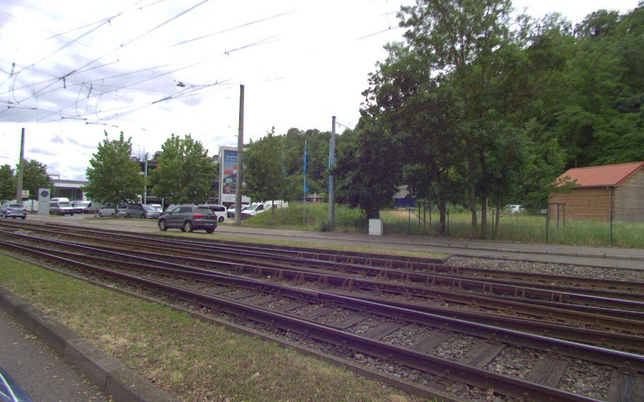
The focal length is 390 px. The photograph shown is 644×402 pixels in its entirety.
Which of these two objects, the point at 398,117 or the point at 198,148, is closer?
the point at 398,117

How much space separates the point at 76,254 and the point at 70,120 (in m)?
10.4

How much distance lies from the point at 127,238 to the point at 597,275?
58.2ft

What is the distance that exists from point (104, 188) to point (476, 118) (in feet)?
132

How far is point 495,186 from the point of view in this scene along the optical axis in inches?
801

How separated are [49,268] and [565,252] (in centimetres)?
1786

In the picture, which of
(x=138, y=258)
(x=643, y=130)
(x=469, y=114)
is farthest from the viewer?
(x=643, y=130)

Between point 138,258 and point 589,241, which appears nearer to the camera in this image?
point 138,258

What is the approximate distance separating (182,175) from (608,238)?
32.0m

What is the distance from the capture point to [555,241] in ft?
64.1

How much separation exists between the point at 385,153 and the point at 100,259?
44.4 ft

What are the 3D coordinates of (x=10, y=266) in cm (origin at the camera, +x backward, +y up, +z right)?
(-857, -140, -684)

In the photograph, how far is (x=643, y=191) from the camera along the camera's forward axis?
2973 centimetres

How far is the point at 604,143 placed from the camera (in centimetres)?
4882

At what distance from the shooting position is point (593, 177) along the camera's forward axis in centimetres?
3152

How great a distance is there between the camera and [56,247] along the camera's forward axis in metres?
14.6

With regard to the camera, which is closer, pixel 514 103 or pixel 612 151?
pixel 514 103

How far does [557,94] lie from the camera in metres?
20.1

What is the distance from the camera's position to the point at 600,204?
3013 centimetres

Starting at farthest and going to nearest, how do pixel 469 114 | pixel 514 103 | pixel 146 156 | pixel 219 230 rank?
pixel 146 156 > pixel 219 230 > pixel 469 114 > pixel 514 103

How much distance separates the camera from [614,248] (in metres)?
17.3

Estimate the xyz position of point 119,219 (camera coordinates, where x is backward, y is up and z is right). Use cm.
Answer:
(-4457, -203, -2319)

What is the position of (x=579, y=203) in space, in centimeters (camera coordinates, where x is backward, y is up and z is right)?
(-3178, -16, 2069)
